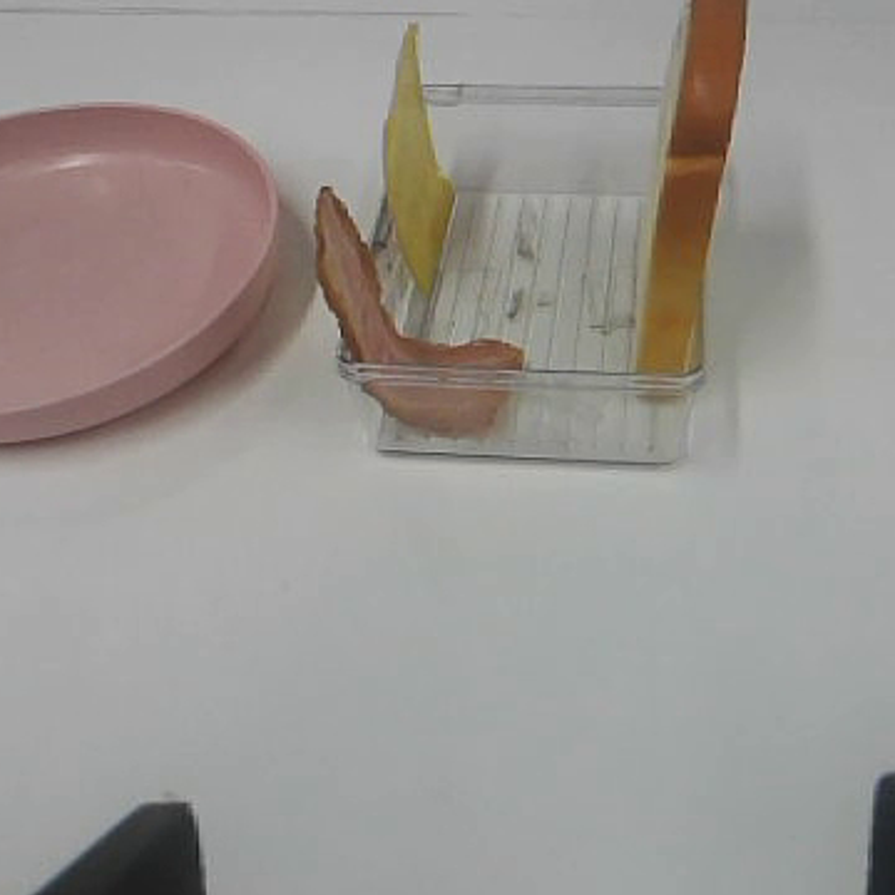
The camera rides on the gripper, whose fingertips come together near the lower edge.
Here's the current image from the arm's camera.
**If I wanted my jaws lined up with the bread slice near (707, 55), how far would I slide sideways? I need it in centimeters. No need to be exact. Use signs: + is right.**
7

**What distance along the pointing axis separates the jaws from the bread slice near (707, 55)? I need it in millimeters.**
344

